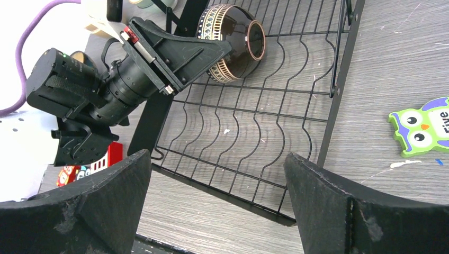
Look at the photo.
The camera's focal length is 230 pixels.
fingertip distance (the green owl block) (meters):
0.23
